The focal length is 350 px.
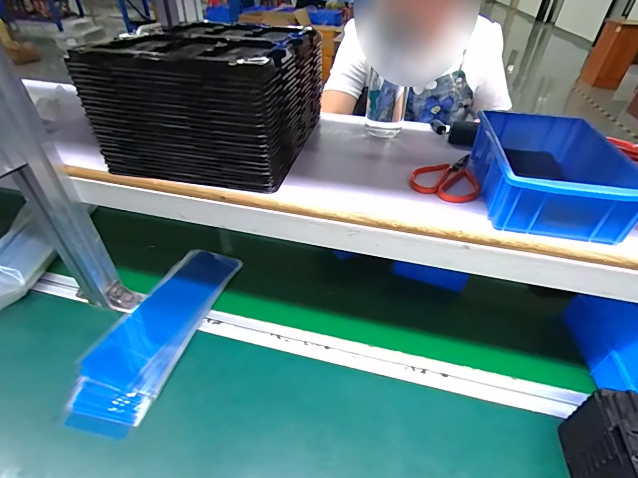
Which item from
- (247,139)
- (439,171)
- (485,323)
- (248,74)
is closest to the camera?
(248,74)

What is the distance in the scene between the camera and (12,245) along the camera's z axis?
60.1cm

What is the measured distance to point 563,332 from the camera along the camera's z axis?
59.8cm

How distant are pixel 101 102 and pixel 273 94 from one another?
0.617 feet

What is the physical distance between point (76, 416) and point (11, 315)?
22.6 cm

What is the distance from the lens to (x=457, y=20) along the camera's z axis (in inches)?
30.38

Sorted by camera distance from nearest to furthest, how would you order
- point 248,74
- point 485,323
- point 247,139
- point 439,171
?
1. point 248,74
2. point 247,139
3. point 439,171
4. point 485,323

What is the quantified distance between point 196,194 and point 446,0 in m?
0.708

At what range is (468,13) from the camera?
2.504ft

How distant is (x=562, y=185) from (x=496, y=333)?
0.429 meters

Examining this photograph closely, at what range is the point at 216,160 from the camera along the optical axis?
1.270 feet

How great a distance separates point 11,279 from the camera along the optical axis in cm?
53.9

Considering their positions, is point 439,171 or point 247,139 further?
point 439,171

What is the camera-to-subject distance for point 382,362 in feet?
1.624

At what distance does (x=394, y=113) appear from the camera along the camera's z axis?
0.503 meters

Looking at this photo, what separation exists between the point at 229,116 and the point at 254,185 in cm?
8.0

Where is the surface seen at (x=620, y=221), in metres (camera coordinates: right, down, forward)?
(0.279, -0.016, 0.321)

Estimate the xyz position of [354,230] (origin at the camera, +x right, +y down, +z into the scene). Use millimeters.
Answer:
(40, -9, 388)

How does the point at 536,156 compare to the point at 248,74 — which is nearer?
the point at 248,74

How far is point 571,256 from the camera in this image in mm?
346

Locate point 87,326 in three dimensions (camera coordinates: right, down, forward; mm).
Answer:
(-341, 129, 511)

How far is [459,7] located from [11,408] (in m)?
1.039

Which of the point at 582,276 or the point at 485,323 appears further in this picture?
the point at 485,323
